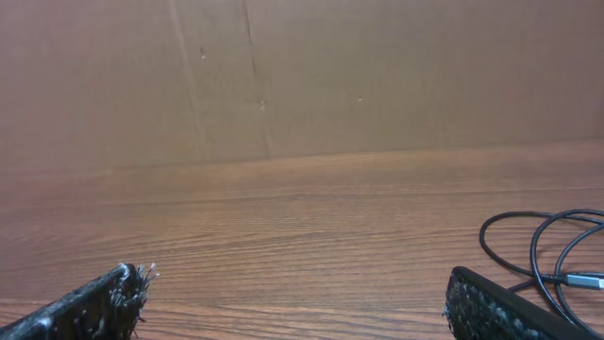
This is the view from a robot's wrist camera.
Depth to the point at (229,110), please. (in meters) 0.629 meters
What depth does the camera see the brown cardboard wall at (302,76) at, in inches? 22.9 inches
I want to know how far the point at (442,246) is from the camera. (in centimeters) 35.5 centimeters
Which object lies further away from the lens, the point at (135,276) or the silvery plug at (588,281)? the silvery plug at (588,281)
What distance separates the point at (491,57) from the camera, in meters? 0.524 meters
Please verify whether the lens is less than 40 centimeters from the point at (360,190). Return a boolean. false
